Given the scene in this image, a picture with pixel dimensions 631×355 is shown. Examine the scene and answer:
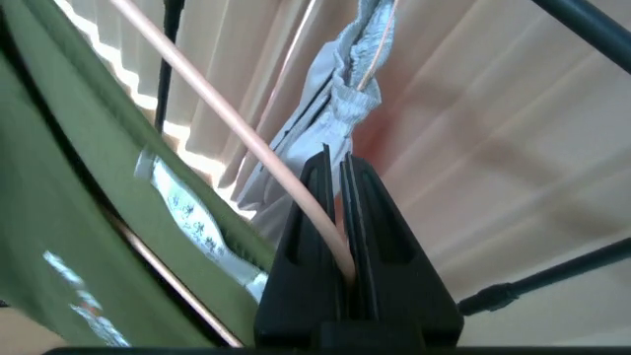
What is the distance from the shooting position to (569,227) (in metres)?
0.58

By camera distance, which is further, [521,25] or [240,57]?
[240,57]

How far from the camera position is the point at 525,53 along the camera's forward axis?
1.495ft

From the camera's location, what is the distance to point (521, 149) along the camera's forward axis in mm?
541

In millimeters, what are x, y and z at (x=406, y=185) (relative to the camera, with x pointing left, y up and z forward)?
(-210, -15, 726)

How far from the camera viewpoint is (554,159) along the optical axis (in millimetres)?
523

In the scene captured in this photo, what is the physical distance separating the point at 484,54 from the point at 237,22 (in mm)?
565

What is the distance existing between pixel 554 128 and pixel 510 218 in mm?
210

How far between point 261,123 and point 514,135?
2.062 ft

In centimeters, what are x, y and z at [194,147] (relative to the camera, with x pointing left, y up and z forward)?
(45.9, 12.2, 123.1)

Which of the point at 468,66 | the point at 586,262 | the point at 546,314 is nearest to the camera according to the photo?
the point at 586,262

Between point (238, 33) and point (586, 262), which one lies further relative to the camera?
point (238, 33)

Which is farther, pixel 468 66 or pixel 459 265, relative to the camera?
pixel 459 265

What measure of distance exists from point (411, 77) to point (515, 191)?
0.29 m

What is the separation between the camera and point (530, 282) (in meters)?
0.42

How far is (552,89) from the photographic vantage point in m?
0.47

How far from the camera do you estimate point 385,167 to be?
73.2cm

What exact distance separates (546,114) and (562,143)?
0.06 metres

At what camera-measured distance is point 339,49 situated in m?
0.41

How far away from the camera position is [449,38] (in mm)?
499

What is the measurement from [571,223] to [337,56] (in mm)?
522

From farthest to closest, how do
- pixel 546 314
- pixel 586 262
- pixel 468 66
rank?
pixel 546 314 > pixel 468 66 > pixel 586 262

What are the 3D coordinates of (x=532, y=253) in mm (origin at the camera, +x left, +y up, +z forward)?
(-451, -154, 653)
